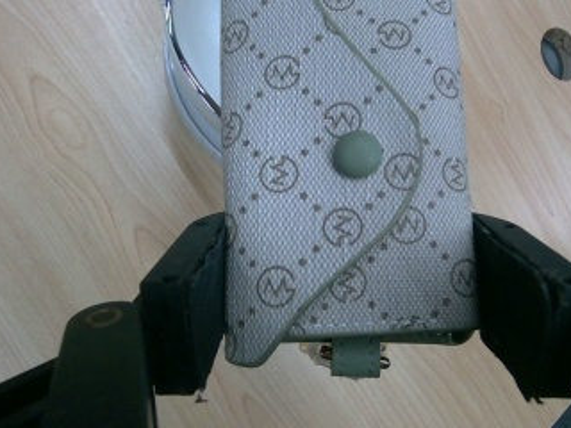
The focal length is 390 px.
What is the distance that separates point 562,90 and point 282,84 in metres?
0.35

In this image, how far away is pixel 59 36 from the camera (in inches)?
8.83

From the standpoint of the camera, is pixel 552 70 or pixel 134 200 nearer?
pixel 134 200

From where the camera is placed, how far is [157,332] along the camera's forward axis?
0.07 meters

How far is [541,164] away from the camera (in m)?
0.31

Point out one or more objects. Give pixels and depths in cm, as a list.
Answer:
- grey patterned pouch (343, 168): 8.3 cm

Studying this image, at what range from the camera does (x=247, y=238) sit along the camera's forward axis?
0.279 ft

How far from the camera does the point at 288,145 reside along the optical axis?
0.09m

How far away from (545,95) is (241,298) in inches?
13.91

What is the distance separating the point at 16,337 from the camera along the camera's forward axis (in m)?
0.21

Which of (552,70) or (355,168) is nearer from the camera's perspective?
(355,168)

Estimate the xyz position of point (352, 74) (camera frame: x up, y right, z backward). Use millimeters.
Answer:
(32, 15, -87)

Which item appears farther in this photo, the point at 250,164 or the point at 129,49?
the point at 129,49

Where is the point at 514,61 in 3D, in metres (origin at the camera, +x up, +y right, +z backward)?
(0.129, 0.194, -0.312)

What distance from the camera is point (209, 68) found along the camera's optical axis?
177 mm

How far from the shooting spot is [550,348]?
6.4cm

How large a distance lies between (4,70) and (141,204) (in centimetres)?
9.8

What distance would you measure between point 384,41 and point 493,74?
27.3cm
